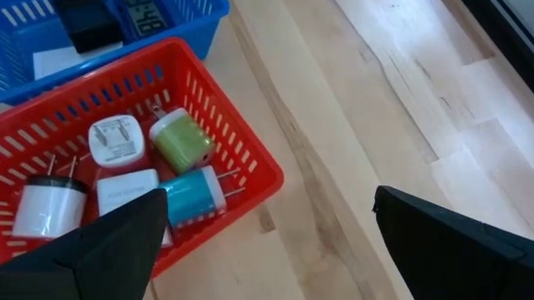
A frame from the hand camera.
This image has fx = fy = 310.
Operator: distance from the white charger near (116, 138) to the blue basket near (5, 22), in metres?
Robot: I get 0.142 m.
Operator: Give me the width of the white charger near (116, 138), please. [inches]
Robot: That'd be about 1.2 in.
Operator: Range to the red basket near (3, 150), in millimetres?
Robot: I'd estimate 170 mm.
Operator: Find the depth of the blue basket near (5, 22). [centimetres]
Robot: 22.4 cm or so.
